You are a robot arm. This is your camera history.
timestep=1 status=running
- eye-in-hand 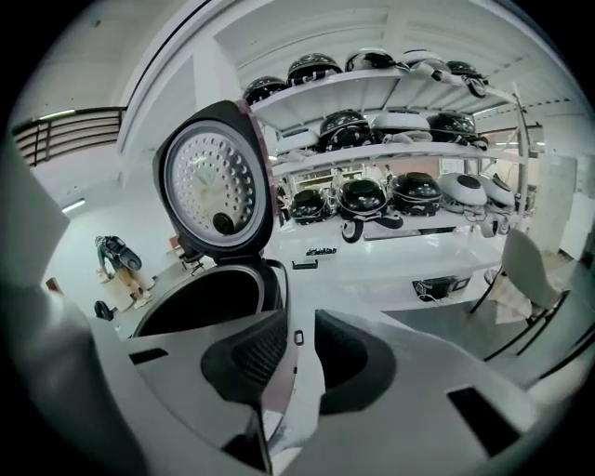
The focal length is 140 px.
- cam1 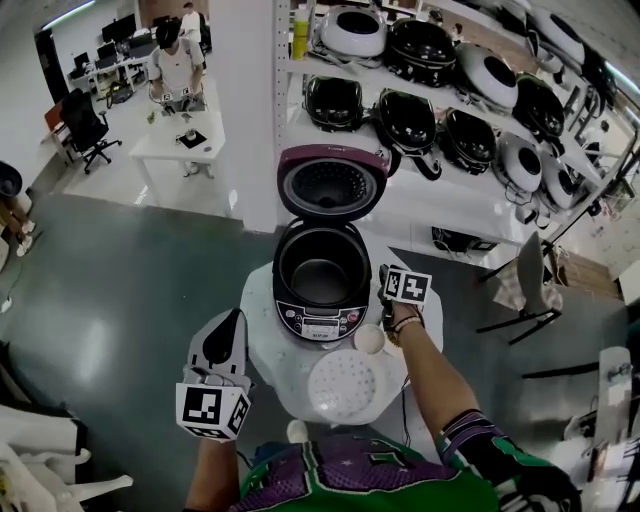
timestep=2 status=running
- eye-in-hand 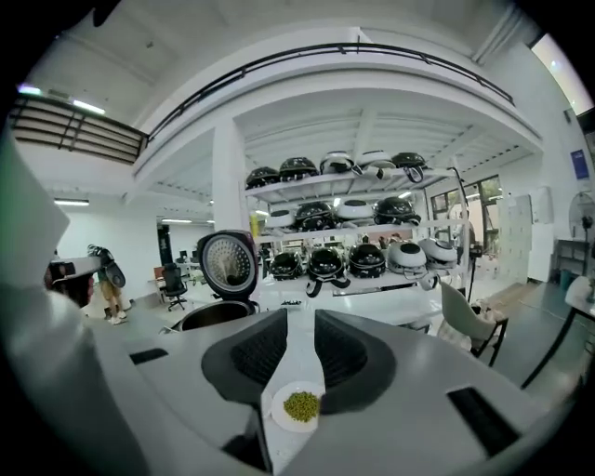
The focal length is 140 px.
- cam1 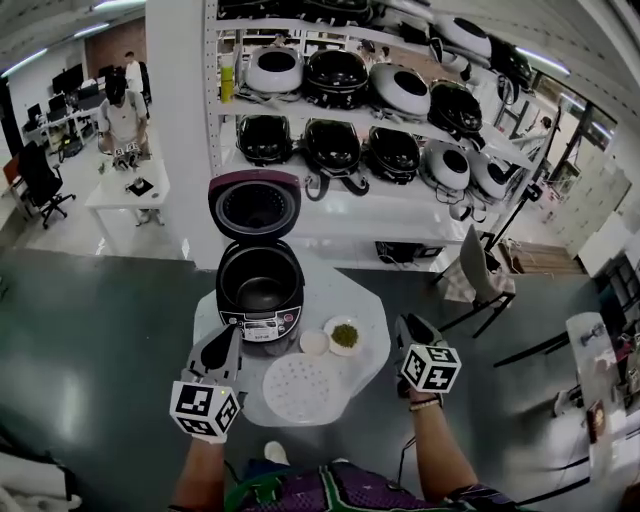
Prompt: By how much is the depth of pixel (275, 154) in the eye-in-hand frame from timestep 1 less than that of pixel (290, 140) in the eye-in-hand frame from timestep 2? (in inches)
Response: 43.4 inches

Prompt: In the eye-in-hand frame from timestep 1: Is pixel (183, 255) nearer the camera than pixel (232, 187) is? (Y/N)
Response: N

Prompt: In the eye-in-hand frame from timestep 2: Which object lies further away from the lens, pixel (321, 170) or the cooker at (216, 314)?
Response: pixel (321, 170)

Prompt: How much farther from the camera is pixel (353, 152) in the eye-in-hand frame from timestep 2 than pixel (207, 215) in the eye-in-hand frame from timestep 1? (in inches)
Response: 78.7 inches

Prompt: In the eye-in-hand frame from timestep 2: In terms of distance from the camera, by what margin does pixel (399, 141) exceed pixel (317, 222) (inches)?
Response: 31.9 inches

